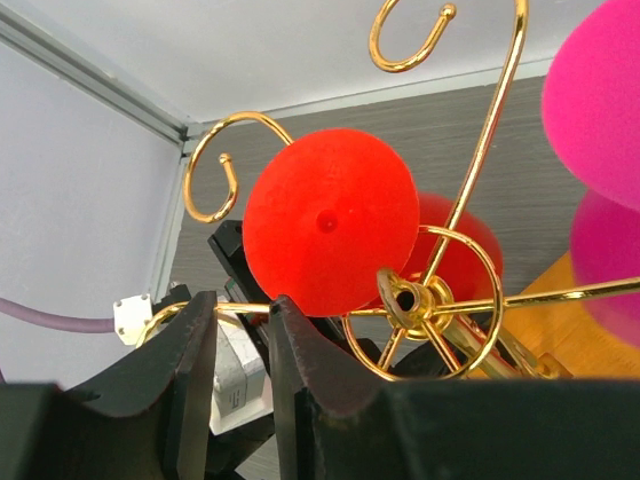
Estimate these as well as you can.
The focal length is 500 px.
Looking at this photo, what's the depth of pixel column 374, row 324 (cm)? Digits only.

52.7

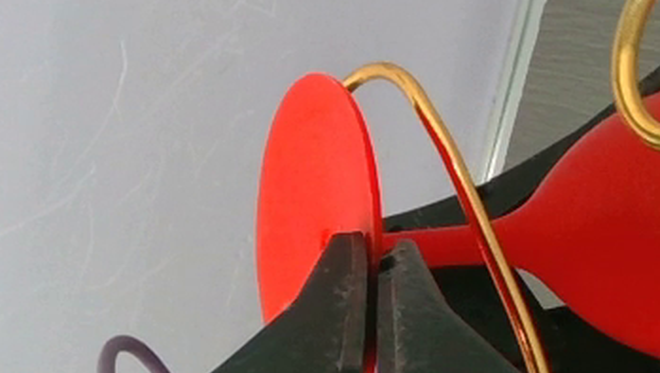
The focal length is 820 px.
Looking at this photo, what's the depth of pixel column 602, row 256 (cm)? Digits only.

20.7

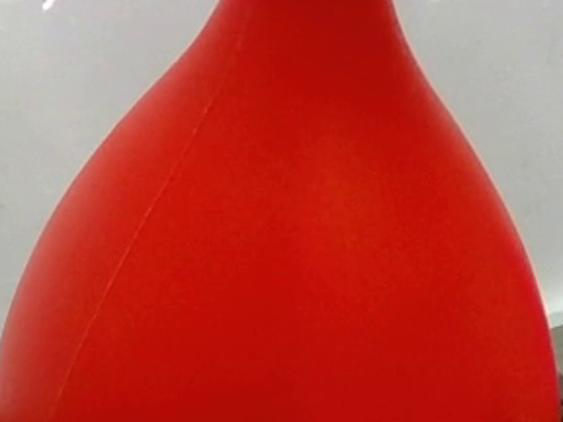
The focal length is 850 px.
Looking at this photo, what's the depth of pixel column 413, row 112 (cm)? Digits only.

9.1

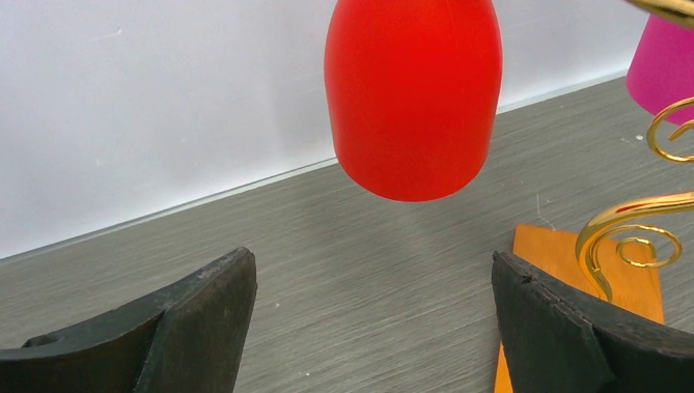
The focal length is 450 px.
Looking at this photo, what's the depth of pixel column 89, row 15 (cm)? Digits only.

37.7

